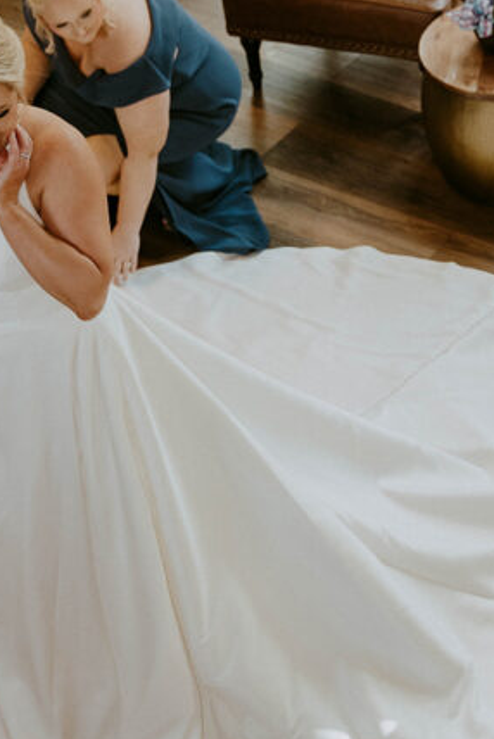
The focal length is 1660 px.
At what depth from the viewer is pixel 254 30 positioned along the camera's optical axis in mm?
5146

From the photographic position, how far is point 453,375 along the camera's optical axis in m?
4.18

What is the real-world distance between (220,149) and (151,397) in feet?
5.33

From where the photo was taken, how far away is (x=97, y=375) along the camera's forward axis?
329 centimetres

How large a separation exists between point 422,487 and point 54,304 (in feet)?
3.18

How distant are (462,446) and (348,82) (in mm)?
1825

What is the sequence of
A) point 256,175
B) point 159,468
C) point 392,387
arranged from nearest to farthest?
1. point 159,468
2. point 392,387
3. point 256,175

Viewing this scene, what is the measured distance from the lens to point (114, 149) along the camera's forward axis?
450 centimetres

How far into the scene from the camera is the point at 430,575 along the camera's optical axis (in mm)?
3582

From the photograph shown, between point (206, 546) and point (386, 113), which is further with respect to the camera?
point (386, 113)

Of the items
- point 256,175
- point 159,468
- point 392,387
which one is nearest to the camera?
point 159,468

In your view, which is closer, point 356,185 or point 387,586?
point 387,586

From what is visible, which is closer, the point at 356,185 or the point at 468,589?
the point at 468,589

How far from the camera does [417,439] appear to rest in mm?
3924

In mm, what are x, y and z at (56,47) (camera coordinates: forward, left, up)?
(4253, 495, 832)

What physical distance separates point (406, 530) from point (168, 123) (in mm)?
1450

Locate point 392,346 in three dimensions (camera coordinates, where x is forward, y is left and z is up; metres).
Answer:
(4.32, -0.38, 0.06)

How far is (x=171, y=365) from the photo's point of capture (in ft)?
11.2

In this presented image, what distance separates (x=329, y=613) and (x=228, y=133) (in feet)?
7.12

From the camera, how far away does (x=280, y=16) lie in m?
5.05

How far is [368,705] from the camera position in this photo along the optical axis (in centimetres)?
341

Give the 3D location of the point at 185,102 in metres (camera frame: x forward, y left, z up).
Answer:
(4.56, 0.17, 0.74)

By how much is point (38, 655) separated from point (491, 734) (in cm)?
94
